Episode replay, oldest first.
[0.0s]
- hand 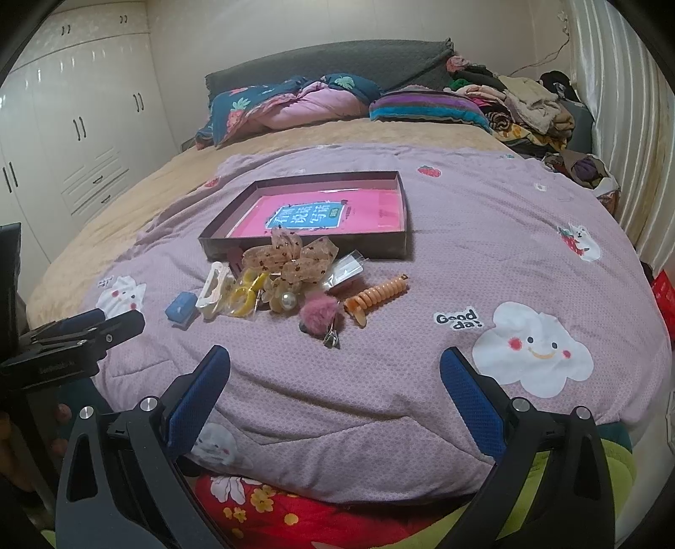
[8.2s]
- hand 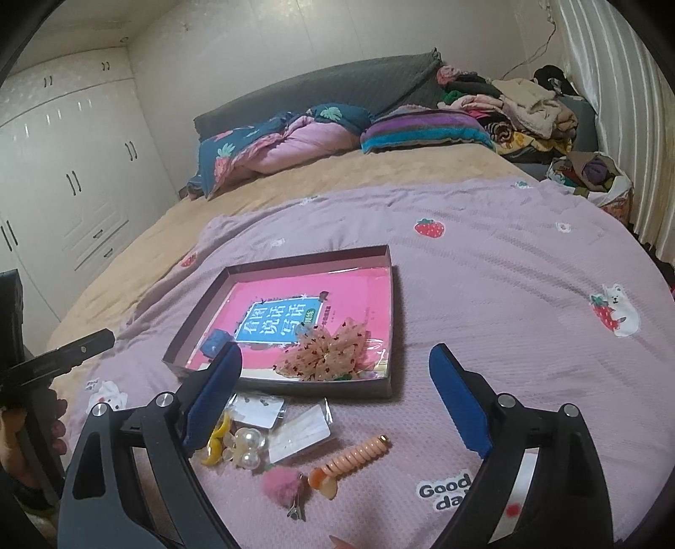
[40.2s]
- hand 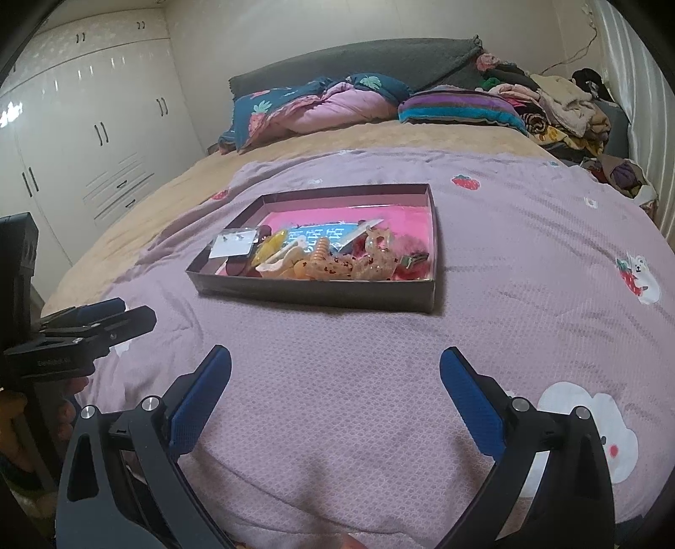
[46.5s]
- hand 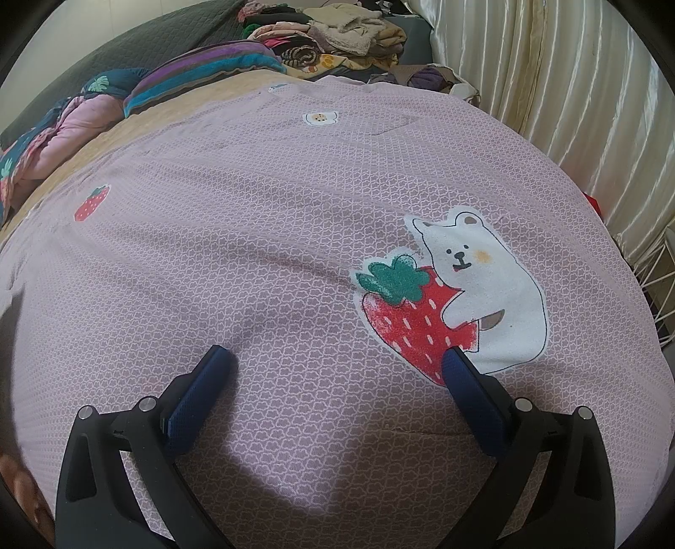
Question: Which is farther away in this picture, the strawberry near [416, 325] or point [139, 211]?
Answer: Point [139, 211]

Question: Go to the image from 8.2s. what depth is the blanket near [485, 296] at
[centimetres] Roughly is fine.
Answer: ~29 centimeters

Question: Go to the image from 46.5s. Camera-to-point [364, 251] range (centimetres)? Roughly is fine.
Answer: ~11 centimeters

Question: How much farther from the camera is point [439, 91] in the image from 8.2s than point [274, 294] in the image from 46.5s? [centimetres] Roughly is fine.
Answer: 137 centimeters

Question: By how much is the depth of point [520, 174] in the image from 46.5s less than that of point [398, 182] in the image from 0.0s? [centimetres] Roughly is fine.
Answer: 32 centimeters

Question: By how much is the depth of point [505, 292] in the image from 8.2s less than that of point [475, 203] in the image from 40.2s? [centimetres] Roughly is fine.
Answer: 7 centimeters

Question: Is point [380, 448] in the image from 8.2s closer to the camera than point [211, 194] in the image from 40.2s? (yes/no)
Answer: Yes

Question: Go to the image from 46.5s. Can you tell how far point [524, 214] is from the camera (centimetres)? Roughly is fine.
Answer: ~12 centimeters

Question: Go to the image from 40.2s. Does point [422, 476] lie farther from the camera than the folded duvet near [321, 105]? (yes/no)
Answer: No

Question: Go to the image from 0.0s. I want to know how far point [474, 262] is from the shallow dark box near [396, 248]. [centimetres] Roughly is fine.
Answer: ~10 centimeters

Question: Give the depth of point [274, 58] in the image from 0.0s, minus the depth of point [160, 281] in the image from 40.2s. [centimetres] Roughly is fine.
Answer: 119 centimeters

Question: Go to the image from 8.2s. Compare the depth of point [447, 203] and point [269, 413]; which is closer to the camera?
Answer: Point [269, 413]

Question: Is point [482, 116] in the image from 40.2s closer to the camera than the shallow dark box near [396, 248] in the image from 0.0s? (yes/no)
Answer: No

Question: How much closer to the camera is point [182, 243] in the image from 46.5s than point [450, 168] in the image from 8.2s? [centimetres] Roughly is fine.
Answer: 60 centimeters

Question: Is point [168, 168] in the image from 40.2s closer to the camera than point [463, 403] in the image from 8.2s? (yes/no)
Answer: No

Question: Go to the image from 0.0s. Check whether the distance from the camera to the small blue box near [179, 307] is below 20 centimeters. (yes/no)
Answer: No

